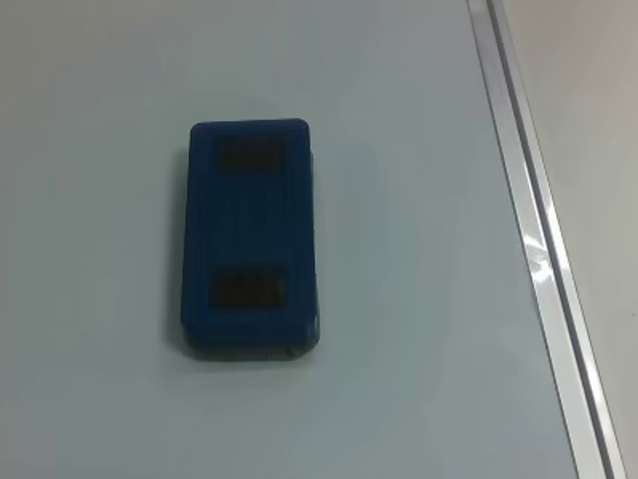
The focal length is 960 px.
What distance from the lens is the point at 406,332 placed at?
1.337ft

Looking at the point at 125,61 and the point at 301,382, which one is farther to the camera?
the point at 125,61

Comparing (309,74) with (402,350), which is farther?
(309,74)

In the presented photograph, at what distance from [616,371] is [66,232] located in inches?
9.82

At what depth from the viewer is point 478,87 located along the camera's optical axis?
19.55 inches

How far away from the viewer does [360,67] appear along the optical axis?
0.509 metres

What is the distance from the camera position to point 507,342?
0.403 meters

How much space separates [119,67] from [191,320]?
0.190m

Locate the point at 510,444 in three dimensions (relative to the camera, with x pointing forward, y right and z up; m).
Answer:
(0.375, 0.074, -0.079)

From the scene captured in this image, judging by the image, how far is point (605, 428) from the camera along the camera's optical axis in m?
0.379

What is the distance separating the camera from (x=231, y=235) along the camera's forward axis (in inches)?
16.07

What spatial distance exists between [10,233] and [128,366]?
98 millimetres

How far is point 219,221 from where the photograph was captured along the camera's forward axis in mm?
413

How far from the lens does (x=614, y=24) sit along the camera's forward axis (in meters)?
0.524

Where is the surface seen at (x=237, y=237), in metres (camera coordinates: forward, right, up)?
(0.407, -0.035, 0.001)

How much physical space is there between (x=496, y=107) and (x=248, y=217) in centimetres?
15.0

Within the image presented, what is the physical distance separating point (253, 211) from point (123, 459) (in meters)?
0.118

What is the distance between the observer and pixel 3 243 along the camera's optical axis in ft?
1.457

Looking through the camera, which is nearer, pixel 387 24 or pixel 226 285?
pixel 226 285

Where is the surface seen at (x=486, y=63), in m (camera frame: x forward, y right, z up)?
(0.508, 0.086, 0.090)
